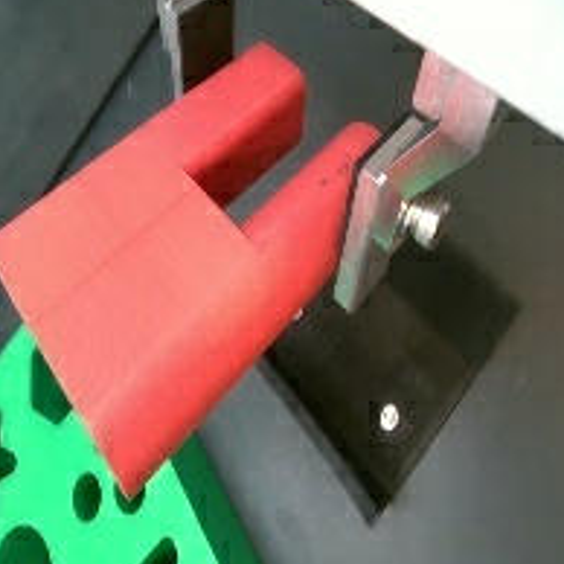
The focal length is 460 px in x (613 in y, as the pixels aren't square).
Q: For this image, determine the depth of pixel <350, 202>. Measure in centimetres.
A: 12.6 centimetres
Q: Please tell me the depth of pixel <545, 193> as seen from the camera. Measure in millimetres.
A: 274 millimetres
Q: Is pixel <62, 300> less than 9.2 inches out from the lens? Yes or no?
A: Yes
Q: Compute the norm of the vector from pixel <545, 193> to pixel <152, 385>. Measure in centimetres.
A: 25.5 centimetres
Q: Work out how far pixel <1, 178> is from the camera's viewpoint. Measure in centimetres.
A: 37.0 centimetres
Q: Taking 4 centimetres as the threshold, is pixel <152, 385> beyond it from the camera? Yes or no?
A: Yes
